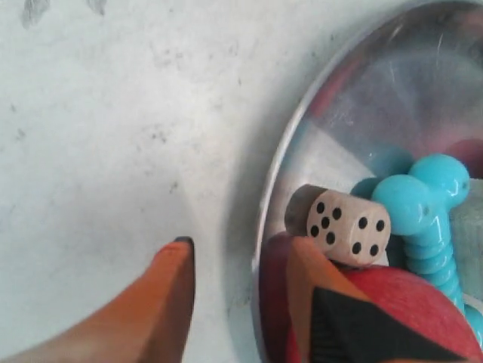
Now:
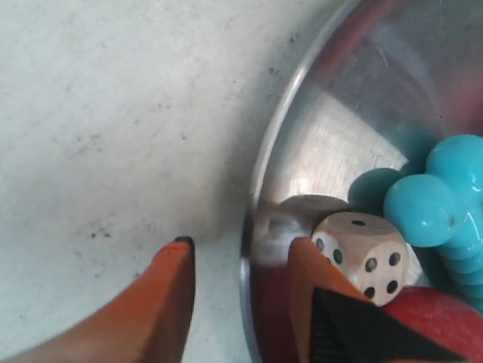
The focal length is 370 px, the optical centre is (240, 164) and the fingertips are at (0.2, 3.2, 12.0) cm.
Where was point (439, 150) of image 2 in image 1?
[420, 164]
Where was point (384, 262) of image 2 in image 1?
[372, 224]
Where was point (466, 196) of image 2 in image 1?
[438, 198]
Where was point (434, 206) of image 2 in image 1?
[415, 196]
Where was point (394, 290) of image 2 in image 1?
[375, 253]
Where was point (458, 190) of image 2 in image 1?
[433, 192]
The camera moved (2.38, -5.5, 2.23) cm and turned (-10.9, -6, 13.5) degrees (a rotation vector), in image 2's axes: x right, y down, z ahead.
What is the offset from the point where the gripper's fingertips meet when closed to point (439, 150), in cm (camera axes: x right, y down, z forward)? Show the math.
In image 1: (420, 164)
Lens distortion: small
With the camera's turn undone = (420, 164) rotated by (10.9, 6, -13.5) degrees = (463, 40)
Parallax in y = 40 − 150 = -110 px
Pixels from centre = 40 − 164 = -124 px
Depth = (focal length × move down − pixels from centre × move ahead) / parallax = (370 × (-5.5) − (-124) × 2.23) / (-110) = (-2035 − (-276.52)) / (-110) = -1758.48 / (-110) = 16.0 cm
Right of the camera = (x − centre x) × depth / focal length = (439 − 240) × 16.0 / 370 = 8.6 cm
Down from the camera = (y − centre y) × depth / focal length = (150 − 164) × 16.0 / 370 = -0.6 cm
Offset = (right, down, depth) − fingertips = (8.6, -0.6, 16.0) − (0.2, 3.2, 12.0) = (8.4, -3.8, 4.0) cm
Between the fingers? no
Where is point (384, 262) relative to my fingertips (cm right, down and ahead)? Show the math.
In image 1: (372, 224)
Lens distortion: small
With the camera's turn undone = (372, 224) rotated by (10.9, 6, -13.5) degrees = (419, 116)
Parallax in y = 116 − 262 = -146 px
Pixels from centre = 116 − 164 = -48 px
Depth = (focal length × move down − pixels from centre × move ahead) / parallax = (370 × (-5.5) − (-48) × 2.23) / (-146) = (-2035 − (-107.04)) / (-146) = -1927.96 / (-146) = 13.2 cm
Right of the camera = (x − centre x) × depth / focal length = (384 − 240) × 13.2 / 370 = 5.1 cm
Down from the camera = (y − centre y) × depth / focal length = (262 − 164) × 13.2 / 370 = 3.5 cm
Offset = (right, down, depth) − fingertips = (5.1, 3.5, 13.2) − (0.2, 3.2, 12.0) = (4.9, 0.3, 1.2) cm
Between the fingers? maybe
